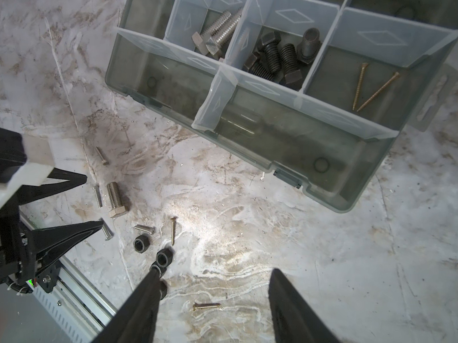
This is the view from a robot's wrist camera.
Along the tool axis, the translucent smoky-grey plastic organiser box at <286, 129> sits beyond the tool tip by 0.15 m.
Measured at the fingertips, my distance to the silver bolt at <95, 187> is 0.30 m.
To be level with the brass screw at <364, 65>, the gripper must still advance 0.14 m.
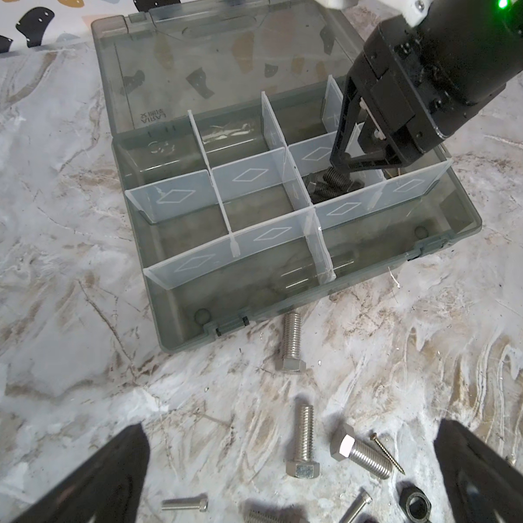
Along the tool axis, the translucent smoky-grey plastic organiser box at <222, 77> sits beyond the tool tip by 0.37 m.
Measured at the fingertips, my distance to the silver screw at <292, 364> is 0.16 m.
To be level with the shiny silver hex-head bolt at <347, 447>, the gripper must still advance 0.09 m.
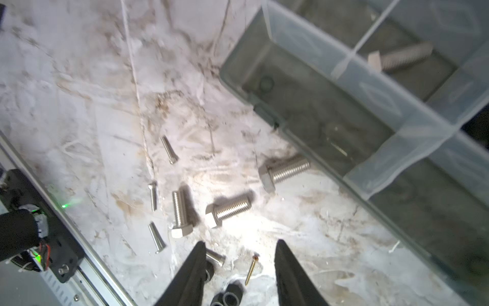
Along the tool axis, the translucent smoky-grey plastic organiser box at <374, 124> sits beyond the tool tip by 0.09 m.
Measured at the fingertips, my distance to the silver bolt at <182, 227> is 0.13 m.
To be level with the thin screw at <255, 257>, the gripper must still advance 0.06 m.
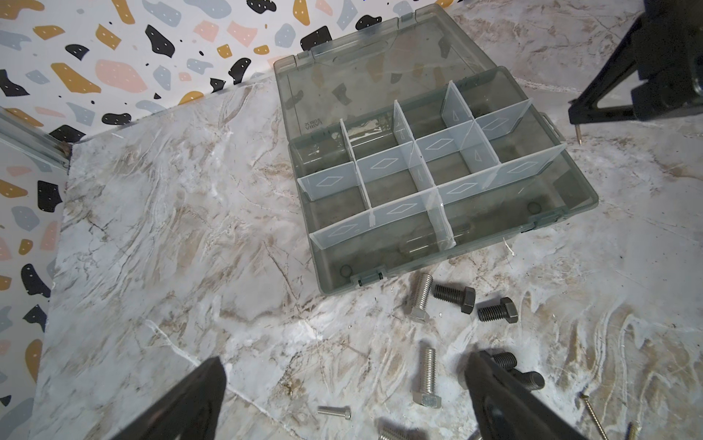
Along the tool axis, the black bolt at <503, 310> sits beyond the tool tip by 0.13 m.
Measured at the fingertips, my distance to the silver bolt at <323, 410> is 0.21 m.
